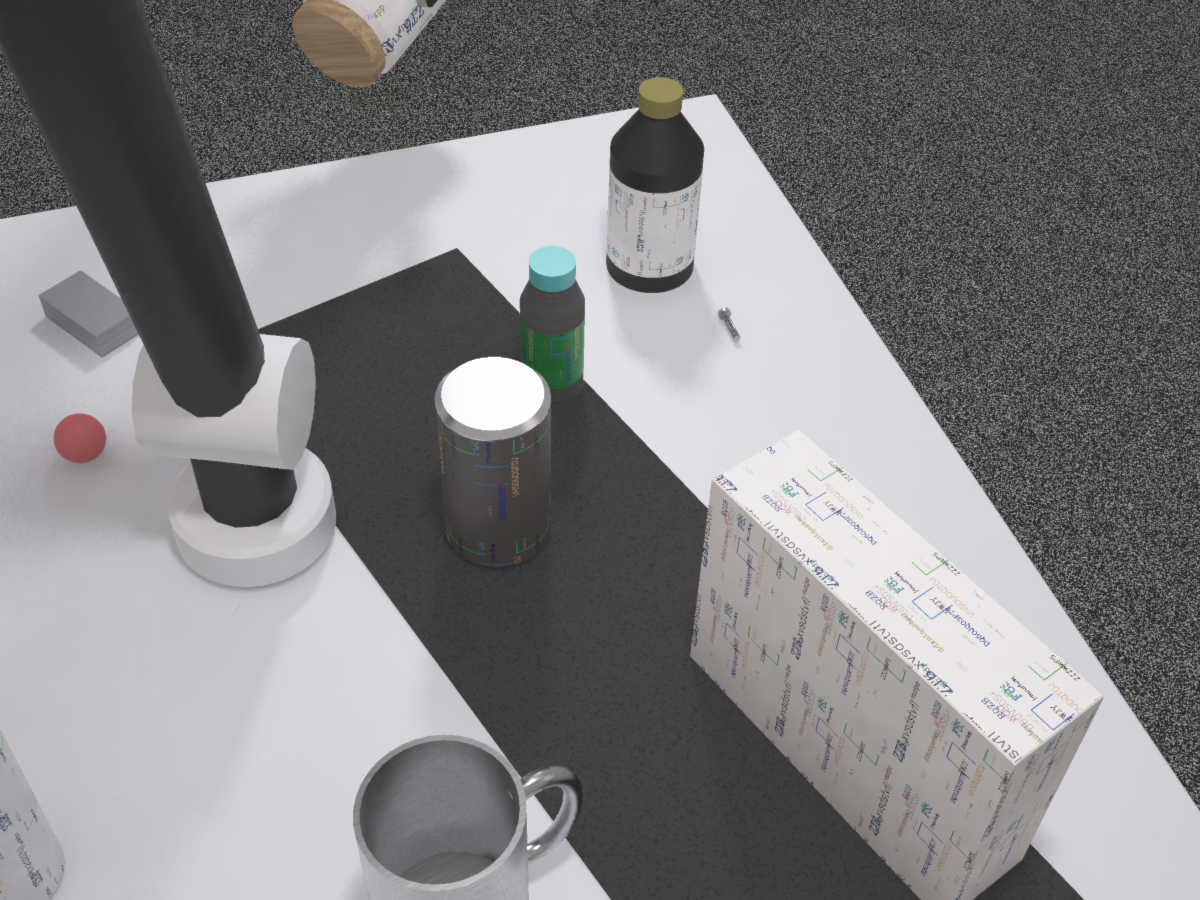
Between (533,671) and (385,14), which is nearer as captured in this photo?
(533,671)

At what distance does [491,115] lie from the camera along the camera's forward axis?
2.490 metres

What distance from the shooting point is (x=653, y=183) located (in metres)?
1.001

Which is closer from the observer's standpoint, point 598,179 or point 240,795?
point 240,795

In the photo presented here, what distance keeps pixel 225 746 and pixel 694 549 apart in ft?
0.994

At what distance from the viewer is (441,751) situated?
0.691 meters

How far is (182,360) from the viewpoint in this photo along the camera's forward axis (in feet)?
2.440

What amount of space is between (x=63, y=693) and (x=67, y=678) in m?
0.010

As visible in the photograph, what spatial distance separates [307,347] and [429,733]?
0.753ft

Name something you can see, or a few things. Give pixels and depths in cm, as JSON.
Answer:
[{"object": "bottle", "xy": [654, 192], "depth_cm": 100.7}]

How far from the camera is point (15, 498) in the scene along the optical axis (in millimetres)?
926

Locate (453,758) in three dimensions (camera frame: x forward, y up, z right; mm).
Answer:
(696, -147, -70)

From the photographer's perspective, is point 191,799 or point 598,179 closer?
point 191,799

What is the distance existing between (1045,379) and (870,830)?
144.0cm

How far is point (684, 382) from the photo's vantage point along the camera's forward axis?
1012 mm

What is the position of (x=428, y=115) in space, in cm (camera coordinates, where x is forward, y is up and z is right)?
(248.6, 57.0, -29.2)

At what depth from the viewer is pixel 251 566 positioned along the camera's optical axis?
0.863 meters

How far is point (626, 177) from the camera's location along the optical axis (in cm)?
100.7
